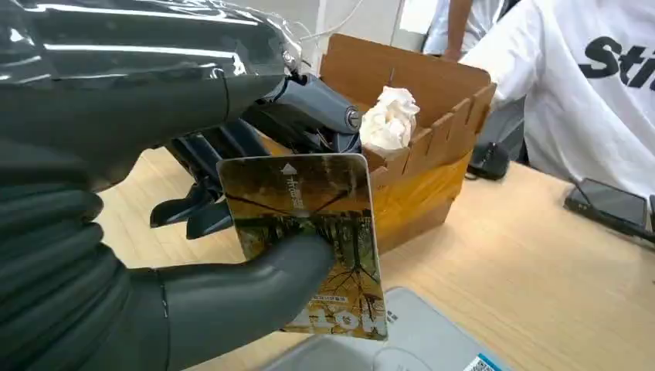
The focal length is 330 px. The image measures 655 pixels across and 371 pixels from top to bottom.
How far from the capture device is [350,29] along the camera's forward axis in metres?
0.523
